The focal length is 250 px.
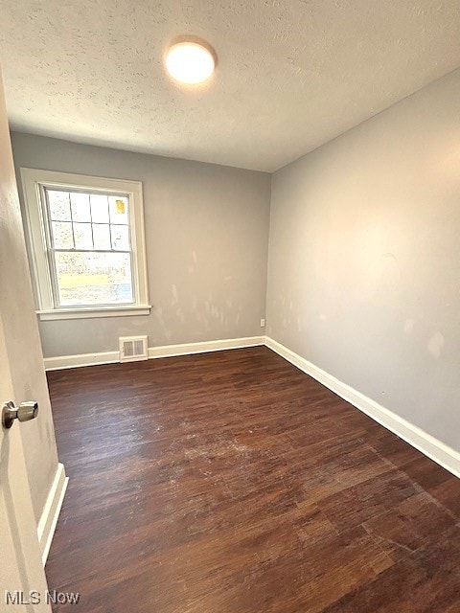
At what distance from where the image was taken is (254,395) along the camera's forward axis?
8.43 feet

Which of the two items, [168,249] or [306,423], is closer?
[306,423]

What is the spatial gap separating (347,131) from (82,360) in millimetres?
3769

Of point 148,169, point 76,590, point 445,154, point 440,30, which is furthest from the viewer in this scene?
point 148,169

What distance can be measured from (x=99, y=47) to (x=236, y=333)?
316cm

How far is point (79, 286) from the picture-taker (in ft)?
10.0

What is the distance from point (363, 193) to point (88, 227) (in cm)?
293

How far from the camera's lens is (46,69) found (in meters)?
1.62

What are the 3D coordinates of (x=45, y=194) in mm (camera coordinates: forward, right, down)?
(2762, -2006, -1214)

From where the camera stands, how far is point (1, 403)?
0.61 metres

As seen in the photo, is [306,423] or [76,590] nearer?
[76,590]

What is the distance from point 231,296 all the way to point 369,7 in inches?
113

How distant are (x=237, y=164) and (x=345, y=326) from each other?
2401 mm

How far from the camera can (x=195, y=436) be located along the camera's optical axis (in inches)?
77.5

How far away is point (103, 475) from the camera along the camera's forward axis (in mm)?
1611

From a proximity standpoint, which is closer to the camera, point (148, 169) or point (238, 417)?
point (238, 417)

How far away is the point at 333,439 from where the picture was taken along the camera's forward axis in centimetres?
197

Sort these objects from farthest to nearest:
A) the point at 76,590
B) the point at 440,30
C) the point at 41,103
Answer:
the point at 41,103 > the point at 440,30 > the point at 76,590

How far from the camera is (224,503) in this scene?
4.72 ft

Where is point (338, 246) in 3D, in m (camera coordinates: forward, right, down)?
(2.54, 1.09, -0.60)

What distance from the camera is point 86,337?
10.2ft

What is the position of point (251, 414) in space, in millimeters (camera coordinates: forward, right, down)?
(2258, 192, 958)

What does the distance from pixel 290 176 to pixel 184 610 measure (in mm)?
3689
